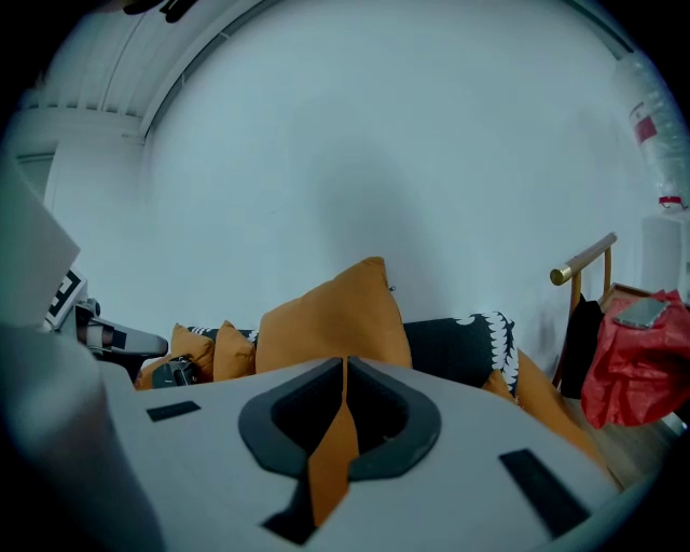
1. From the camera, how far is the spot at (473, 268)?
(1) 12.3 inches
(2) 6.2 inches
1
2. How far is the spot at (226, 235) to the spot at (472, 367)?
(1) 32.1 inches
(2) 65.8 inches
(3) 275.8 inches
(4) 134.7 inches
1
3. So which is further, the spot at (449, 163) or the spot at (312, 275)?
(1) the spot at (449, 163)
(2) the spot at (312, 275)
2
